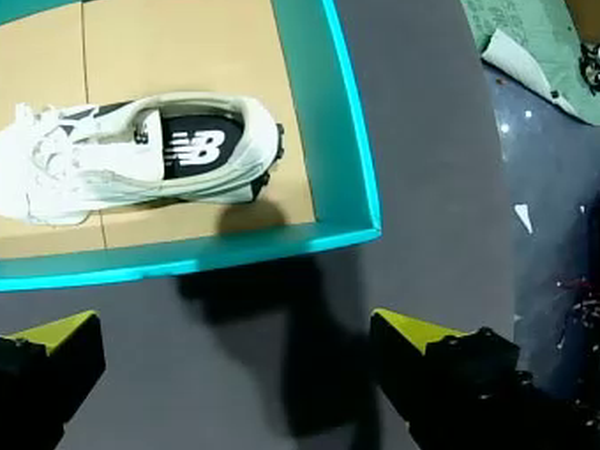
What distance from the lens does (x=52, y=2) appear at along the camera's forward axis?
28.4 centimetres

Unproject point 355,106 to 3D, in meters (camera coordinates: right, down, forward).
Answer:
(0.039, -0.079, 0.243)

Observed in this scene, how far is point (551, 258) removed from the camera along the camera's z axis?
4.846ft

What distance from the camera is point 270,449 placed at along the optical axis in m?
0.384

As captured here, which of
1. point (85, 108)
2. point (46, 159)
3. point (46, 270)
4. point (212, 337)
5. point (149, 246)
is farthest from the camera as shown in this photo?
point (212, 337)

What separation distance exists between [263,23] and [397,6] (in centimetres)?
18.0

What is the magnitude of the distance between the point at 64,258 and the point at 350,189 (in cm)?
24.7

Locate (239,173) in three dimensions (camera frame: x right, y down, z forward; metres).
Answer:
(-0.043, -0.036, 0.259)

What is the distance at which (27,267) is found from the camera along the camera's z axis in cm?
23.7

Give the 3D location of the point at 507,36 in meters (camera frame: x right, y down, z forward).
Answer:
(0.943, -0.766, 1.297)

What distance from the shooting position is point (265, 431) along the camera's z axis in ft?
1.252

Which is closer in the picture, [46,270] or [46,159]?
[46,270]

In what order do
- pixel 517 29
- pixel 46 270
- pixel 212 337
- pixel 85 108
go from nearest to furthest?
pixel 46 270 → pixel 85 108 → pixel 212 337 → pixel 517 29

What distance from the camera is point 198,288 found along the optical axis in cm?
35.7

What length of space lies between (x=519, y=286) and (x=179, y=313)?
5.081 feet

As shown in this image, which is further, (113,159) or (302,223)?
(302,223)

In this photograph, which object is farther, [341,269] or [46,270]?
[341,269]

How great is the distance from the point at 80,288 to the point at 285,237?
0.725ft

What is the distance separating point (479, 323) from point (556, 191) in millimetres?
1453

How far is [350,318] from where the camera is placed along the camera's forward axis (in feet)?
1.304

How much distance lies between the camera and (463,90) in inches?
16.78

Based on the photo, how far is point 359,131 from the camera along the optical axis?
244mm

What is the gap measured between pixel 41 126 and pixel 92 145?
5.7 centimetres
